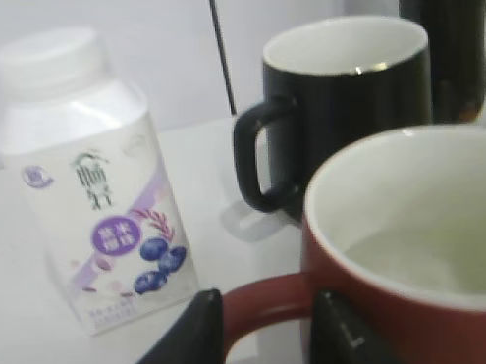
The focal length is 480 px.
[request] To reach the bottle near (x=80, y=147) from the image centre, should the gripper move towards or away from the image's right edge?
[reply] Away from
[request] Suppose this photo were printed on window glass so it reads correctly from indoors. Seen from indoors, is the bottle near (x=80, y=147) to the left or right of the cup?
[reply] Left
[request] Would the cup be in the half of this photo touching the neighbouring image if the neighbour went on the left?
[reply] No
[request] With pixel rows counted downward from the top edge, which has the larger row number, the bottle near (x=80, y=147) or the cup?
[reply] The bottle
